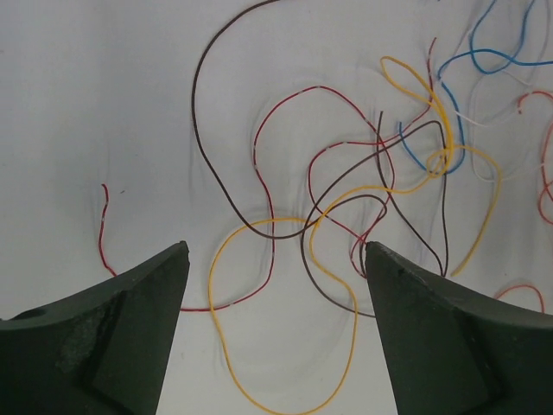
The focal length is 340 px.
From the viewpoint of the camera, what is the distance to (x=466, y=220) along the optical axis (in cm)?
31.0

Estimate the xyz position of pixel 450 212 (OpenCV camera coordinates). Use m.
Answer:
(0.155, 0.002, 0.303)

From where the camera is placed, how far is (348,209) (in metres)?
0.270

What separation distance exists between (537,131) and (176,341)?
0.377m

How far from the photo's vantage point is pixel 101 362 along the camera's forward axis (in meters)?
0.078

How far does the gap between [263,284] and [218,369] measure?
0.071 meters

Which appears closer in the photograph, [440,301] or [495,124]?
[440,301]

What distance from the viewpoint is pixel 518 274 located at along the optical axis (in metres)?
0.340

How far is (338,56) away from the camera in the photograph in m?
0.253

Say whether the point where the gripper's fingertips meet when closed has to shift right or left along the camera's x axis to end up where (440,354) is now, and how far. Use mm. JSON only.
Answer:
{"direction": "right", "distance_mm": 41}

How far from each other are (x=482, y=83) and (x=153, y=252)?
12.20 inches

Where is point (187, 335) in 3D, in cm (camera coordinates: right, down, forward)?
(-6.6, 8.9, 24.1)

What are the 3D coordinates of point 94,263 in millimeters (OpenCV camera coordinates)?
(-119, 34, 216)

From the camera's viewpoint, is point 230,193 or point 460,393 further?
point 230,193

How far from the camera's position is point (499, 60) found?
0.990 feet

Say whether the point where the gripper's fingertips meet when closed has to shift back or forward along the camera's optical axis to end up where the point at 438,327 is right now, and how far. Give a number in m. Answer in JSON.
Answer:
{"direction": "back", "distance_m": 0.067}

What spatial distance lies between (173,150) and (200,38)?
7.6cm

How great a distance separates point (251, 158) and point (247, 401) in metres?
0.188

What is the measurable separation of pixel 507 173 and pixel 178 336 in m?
0.326

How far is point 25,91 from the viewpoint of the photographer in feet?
0.639

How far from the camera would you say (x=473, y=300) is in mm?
84

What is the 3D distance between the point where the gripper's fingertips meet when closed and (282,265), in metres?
0.111

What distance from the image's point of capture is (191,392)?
0.247 metres

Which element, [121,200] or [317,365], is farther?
[317,365]

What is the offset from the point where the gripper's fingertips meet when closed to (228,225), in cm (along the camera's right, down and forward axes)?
(-3.4, -0.7, 9.2)

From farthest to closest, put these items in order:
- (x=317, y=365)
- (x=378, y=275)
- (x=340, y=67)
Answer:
(x=317, y=365) → (x=340, y=67) → (x=378, y=275)

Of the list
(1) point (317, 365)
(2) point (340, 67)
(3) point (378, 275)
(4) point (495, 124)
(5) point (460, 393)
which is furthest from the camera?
(4) point (495, 124)
